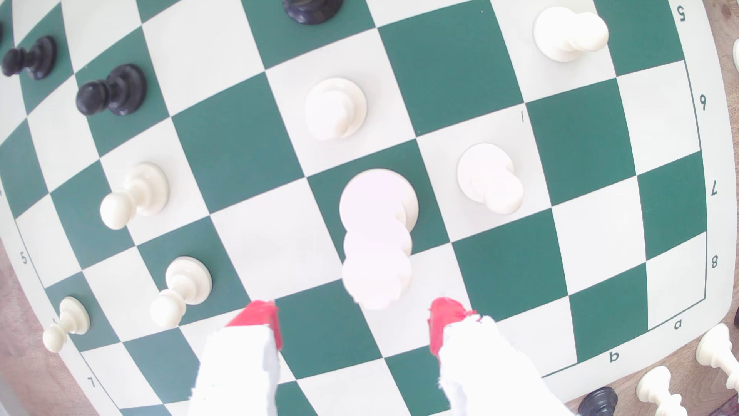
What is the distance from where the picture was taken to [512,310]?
0.165 metres

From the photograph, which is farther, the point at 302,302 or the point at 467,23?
the point at 302,302

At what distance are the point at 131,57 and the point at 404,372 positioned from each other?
15.4 cm

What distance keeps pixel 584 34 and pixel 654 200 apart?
78 millimetres

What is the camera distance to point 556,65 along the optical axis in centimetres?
13.7

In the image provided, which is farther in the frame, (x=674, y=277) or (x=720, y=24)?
(x=674, y=277)

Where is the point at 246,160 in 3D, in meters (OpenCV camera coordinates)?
(-0.045, -0.018, 0.145)

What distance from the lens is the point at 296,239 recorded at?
154 millimetres

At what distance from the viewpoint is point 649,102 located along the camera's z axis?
0.140 meters

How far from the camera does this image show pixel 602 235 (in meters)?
0.156

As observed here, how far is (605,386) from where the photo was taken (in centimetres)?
18.2

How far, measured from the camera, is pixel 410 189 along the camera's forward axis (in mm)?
144

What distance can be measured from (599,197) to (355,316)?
0.313ft

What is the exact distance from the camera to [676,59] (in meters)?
0.134

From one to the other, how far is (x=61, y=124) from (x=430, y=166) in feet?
0.465

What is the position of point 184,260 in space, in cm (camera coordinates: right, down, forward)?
(-7.1, 1.5, 15.3)

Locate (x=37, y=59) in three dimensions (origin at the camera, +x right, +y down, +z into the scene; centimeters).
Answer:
(-13.4, -6.0, 11.8)

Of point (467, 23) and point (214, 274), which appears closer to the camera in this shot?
point (467, 23)

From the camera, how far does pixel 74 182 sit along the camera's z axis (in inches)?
5.70

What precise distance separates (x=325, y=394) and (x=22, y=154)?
0.554 feet

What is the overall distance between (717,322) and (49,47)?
322mm
